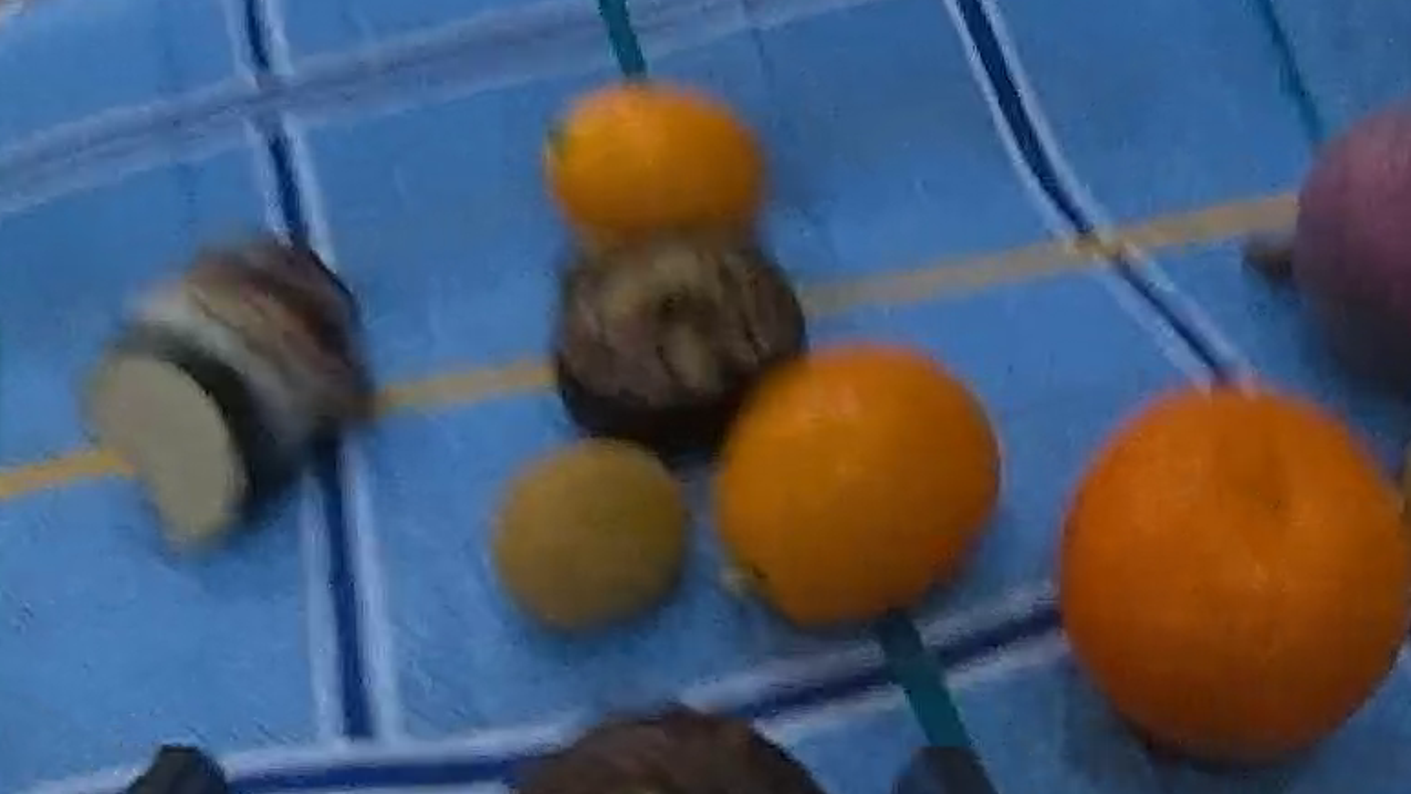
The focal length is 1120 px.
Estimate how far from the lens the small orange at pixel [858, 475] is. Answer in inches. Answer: 6 in
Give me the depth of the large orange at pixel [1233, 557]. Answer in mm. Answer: 112 mm
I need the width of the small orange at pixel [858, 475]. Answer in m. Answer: 0.04 m
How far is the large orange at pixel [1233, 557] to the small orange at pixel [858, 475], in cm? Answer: 5 cm
